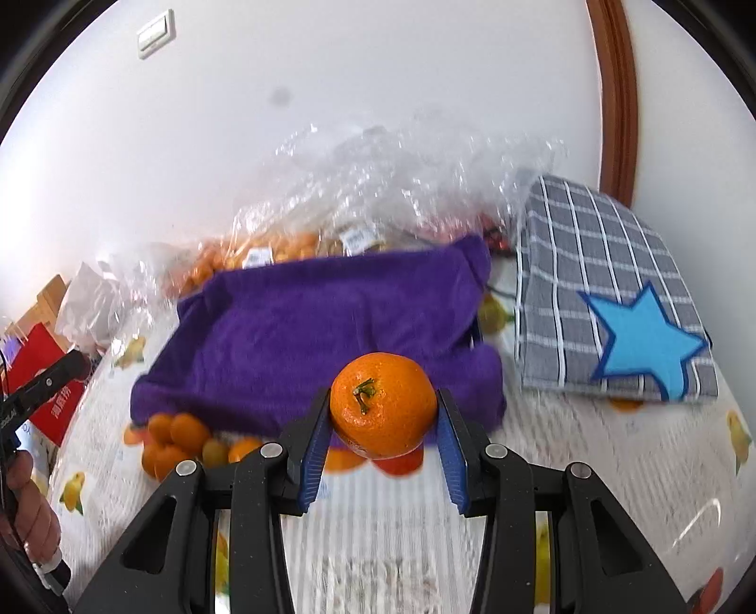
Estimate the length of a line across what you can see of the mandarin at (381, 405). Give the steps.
Real size ≈ 3.9 cm
Edges: (335, 430), (429, 380)
Size in the image = √((429 − 335)² + (430 − 380)²) = 106 px
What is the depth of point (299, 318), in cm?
31.9
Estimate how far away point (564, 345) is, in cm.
21.2
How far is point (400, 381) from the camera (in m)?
0.100
